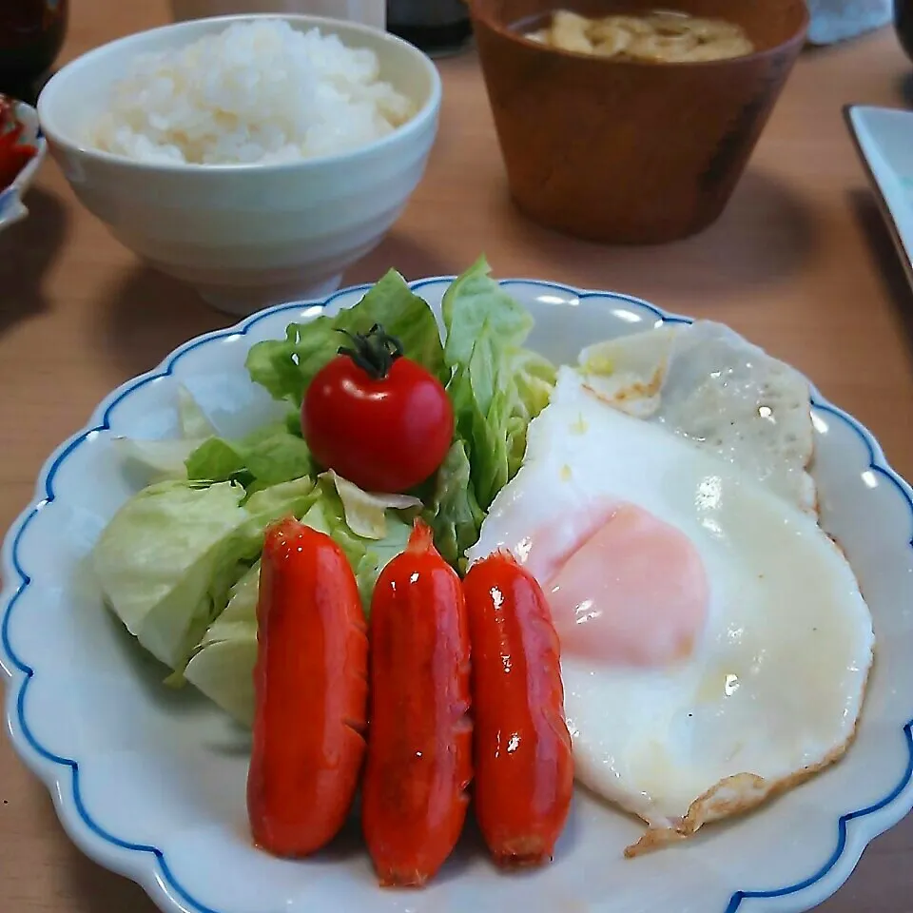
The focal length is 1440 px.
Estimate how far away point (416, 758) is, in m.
0.29
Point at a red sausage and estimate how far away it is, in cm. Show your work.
Position in the image: (416, 717)
Edge pixels: (410, 883), (421, 523)
Size in the image = √((421 − 410)² + (883 − 523)²) = 360 px
Physical size ≈ 7.4 cm
Depth = focal length × physical size / size in the image = 1440 × 7.4 / 360 = 29.6 cm
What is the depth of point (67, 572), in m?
0.34
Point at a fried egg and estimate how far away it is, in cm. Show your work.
Position in the image: (680, 614)
Edge pixels: (558, 375), (779, 789)
Size in the image = √((779 − 558)² + (789 − 375)²) = 469 px
Physical size ≈ 11.2 cm
Depth = focal length × physical size / size in the image = 1440 × 11.2 / 469 = 34.4 cm
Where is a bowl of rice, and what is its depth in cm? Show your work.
Position in the image: (246, 146)
Edge pixels: (49, 149), (432, 144)
Size in the image = √((432 − 49)² + (149 − 144)²) = 383 px
Physical size ≈ 11.3 cm
Depth = focal length × physical size / size in the image = 1440 × 11.3 / 383 = 42.5 cm
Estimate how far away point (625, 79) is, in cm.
44.7
